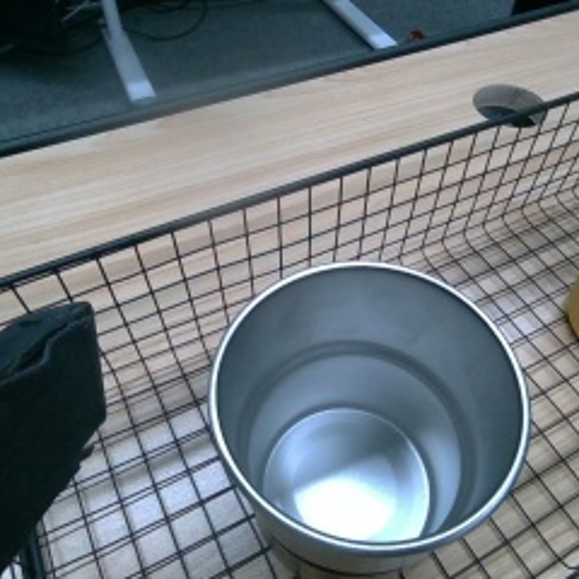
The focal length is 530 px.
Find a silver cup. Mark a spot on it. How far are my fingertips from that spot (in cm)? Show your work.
Where the fingertips would meet: at (348, 324), depth: about 11.4 cm
Silver cup: at (370, 404), depth: about 20.9 cm
Forward = object depth - fingertip depth = 20.9 - 11.4 = 9.5 cm
Right of the fingertips: about 1.7 cm
Down from the fingertips: about 3.8 cm
Total distance = sqrt(forward^2 + right^2 + down^2) = sqrt(9.5^2 + 1.7^2 + 3.8^2) = 10.4 cm
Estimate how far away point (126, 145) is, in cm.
31.3
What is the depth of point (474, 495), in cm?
14.4
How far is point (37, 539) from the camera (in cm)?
18.0
